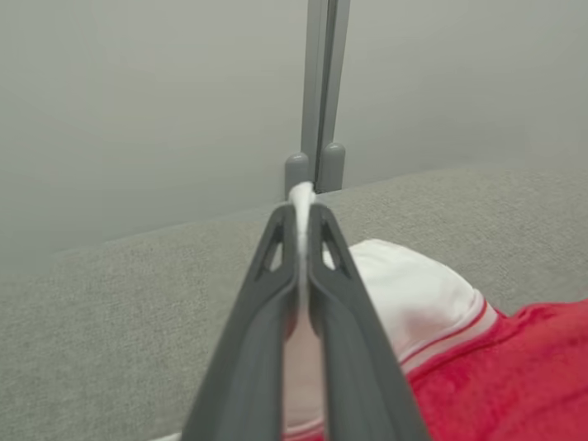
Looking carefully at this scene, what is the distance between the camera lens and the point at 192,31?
0.463m

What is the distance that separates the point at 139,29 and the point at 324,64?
0.767ft

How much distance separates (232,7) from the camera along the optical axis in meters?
0.457

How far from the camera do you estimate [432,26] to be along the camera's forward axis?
1.809 feet

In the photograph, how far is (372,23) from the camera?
525 millimetres

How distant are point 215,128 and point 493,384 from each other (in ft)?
1.478

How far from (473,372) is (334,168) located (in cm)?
46.3

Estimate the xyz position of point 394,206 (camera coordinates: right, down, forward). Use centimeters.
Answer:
(8.5, -1.2, 33.8)

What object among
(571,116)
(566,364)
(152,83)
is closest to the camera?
(566,364)

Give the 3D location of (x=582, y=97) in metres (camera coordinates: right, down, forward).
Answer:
(0.551, -0.234, 0.716)

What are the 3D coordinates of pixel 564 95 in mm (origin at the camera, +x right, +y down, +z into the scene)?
(504, -232, 703)

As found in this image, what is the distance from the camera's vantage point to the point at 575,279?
0.865ft

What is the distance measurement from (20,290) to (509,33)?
2.273 ft

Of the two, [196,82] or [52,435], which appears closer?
[52,435]

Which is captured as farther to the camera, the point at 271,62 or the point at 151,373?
the point at 271,62

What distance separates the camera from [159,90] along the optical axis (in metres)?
0.494

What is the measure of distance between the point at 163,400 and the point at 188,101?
400 mm

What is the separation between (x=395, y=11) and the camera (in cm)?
52.3

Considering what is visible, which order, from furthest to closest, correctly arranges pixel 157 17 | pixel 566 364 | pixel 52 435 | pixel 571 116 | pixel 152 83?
1. pixel 571 116
2. pixel 152 83
3. pixel 157 17
4. pixel 566 364
5. pixel 52 435

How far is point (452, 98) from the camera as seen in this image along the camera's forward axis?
641mm

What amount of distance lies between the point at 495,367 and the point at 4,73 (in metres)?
0.537

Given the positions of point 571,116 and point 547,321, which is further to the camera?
point 571,116

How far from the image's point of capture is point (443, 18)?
54.7 centimetres
